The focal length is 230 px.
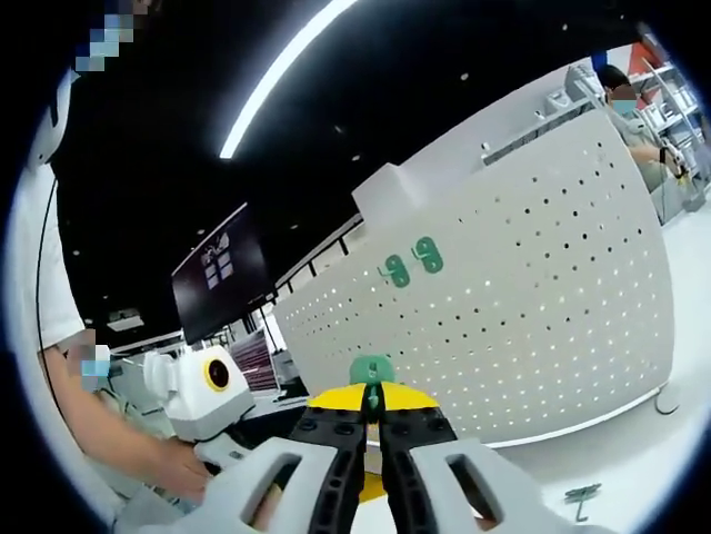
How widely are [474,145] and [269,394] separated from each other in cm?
289.9

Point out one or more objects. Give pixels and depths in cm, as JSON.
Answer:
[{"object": "small green hook assembly", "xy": [372, 372], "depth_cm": 12.4}]

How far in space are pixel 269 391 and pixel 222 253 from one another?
0.521 meters

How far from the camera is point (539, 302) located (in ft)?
0.688

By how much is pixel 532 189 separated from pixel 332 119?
250.8cm

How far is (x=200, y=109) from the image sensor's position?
122.8 cm

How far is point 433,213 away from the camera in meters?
0.270

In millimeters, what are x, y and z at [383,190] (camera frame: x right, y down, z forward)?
(188, -1066, 2915)

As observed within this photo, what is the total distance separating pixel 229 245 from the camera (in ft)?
2.359

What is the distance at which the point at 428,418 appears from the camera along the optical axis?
0.232 ft

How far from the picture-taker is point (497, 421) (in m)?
0.250

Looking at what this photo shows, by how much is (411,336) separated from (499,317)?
12.5cm

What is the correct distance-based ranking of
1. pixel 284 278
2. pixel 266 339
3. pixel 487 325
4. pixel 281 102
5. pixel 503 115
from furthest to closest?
1. pixel 284 278
2. pixel 503 115
3. pixel 281 102
4. pixel 266 339
5. pixel 487 325

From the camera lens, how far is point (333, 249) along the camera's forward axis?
439.4cm

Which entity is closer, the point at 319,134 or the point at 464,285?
the point at 464,285

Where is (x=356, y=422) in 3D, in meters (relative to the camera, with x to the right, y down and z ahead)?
(-0.005, 0.051, 0.069)

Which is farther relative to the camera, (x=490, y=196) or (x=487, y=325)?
(x=487, y=325)

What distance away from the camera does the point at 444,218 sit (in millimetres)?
263
